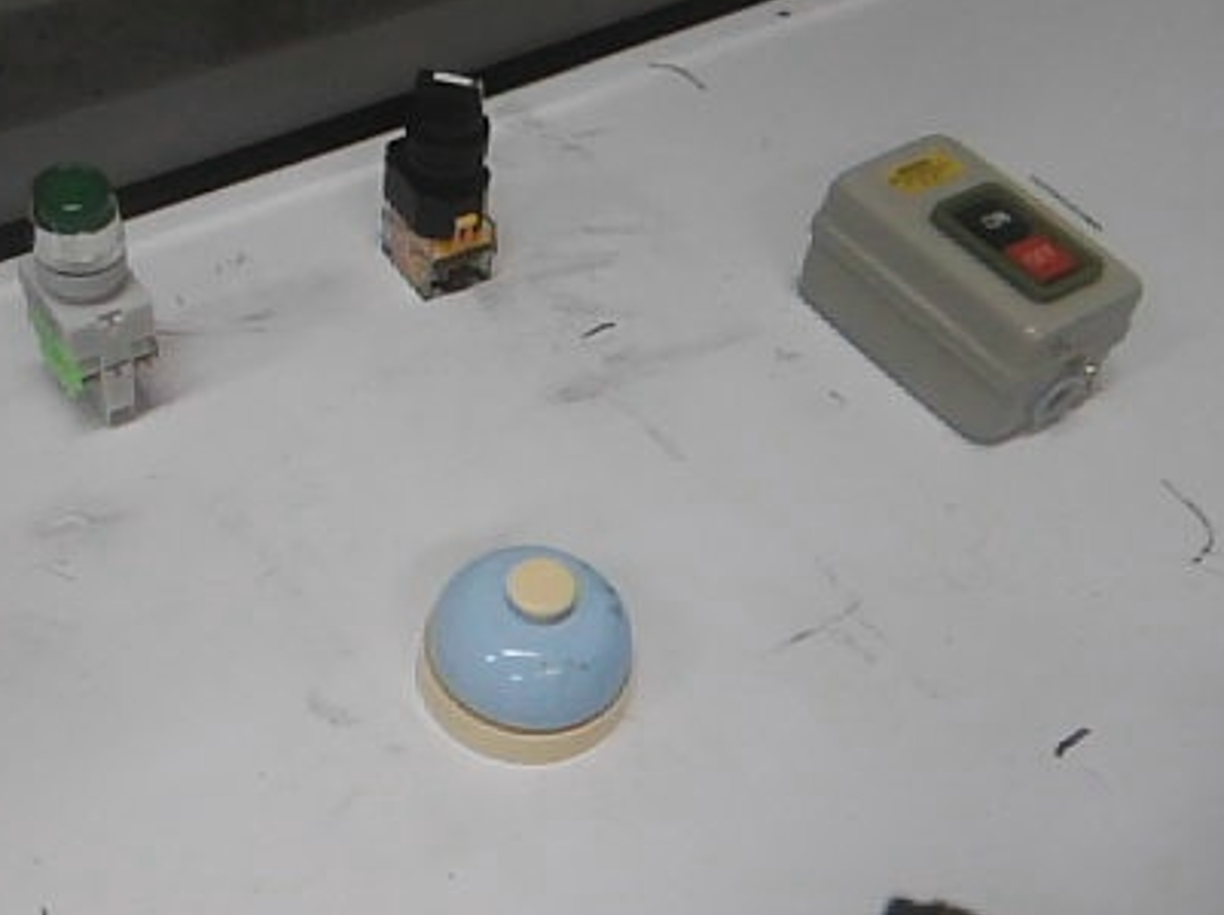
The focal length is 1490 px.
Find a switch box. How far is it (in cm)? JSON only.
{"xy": [938, 266], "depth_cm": 48.7}
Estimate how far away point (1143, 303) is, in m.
0.56
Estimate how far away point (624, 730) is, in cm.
43.5
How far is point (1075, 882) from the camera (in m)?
0.41
